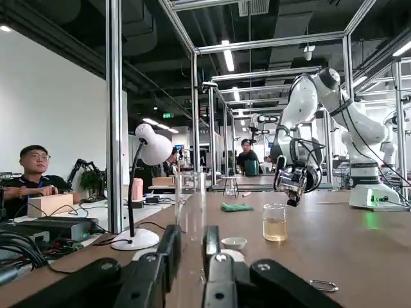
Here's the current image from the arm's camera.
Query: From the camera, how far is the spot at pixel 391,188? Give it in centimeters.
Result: Around 112.7 cm.
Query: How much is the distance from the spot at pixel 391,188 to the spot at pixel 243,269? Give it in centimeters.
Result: Around 131.5 cm.
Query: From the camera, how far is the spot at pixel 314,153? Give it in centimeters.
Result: Around 92.0 cm.
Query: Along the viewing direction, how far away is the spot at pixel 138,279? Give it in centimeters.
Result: Around 9.1 cm.
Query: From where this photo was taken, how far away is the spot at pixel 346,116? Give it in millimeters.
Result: Around 1145 mm.
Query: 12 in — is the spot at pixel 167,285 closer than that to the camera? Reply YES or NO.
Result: YES.
